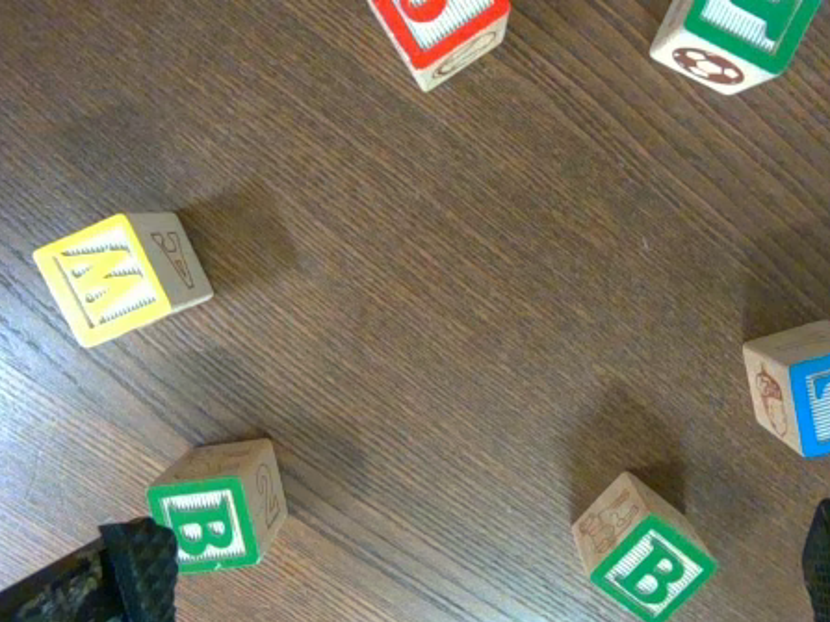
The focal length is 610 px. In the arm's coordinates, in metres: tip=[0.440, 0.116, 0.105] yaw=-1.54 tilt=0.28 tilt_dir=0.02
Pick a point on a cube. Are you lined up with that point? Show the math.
Cube: at (123, 272)
Where the gripper would land: (468, 376)
Error right in the picture ≈ -0.097 m
Error up in the picture ≈ 0.036 m
Picture right, in the arm's axes = (cos(yaw), sin(yaw)) = (cos(-1.54), sin(-1.54)) = (0.031, -1.000)
Picture up, in the arm's axes = (-sin(yaw), cos(yaw)) = (1.000, 0.031)
Move = error right * picture right + error up * picture up = -0.097 * (0.031, -1.000) + 0.036 * (1.000, 0.031) = (0.033, 0.098) m
Target = tip + move = (0.440, 0.116) + (0.033, 0.098) = (0.473, 0.214) m
Length of the move = sqrt(0.033^2 + 0.098^2) = 0.103 m
Lined up (within 0.02 m)? 0.103 >= 0.02, so no
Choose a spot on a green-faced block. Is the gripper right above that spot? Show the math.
Green-faced block: at (643, 550)
Where the gripper would land: (468, 376)
Error right in the picture ≈ 0.055 m
Error up in the picture ≈ -0.048 m
Picture right, in the arm's axes = (cos(yaw), sin(yaw)) = (cos(-1.54), sin(-1.54)) = (0.031, -1.000)
Picture up, in the arm's axes = (-sin(yaw), cos(yaw)) = (1.000, 0.031)
Move = error right * picture right + error up * picture up = 0.055 * (0.031, -1.000) + (-0.048) * (1.000, 0.031) = (-0.046, -0.056) m
Target = tip + move = (0.440, 0.116) + (-0.046, -0.056) = (0.394, 0.060) m
Length of the move = sqrt((-0.046)^2 + (-0.056)^2) = 0.072 m
Lined up (within 0.02 m)? 0.072 >= 0.02, so no
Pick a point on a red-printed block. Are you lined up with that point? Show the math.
Red-printed block: at (444, 30)
Where the gripper would land: (468, 376)
Error right in the picture ≈ -0.008 m
Error up in the picture ≈ 0.099 m
Picture right, in the arm's axes = (cos(yaw), sin(yaw)) = (cos(-1.54), sin(-1.54)) = (0.031, -1.000)
Picture up, in the arm's axes = (-sin(yaw), cos(yaw)) = (1.000, 0.031)
Move = error right * picture right + error up * picture up = -0.008 * (0.031, -1.000) + 0.099 * (1.000, 0.031) = (0.099, 0.011) m
Target = tip + move = (0.440, 0.116) + (0.099, 0.011) = (0.539, 0.127) m
Length of the move = sqrt(0.099^2 + 0.011^2) = 0.100 m
Lined up (within 0.02 m)? 0.100 >= 0.02, so no
